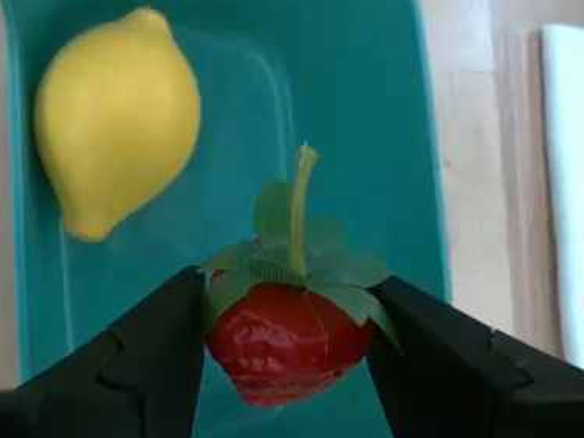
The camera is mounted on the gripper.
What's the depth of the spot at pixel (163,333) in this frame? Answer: ~7.3 centimeters
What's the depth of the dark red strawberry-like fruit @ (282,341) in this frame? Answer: ~8.0 centimeters
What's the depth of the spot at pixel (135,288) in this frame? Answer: ~14.9 centimeters
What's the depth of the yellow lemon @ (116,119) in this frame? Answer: ~11.5 centimeters
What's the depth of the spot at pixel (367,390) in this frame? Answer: ~15.0 centimeters
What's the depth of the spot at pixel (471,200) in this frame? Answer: ~21.9 centimeters
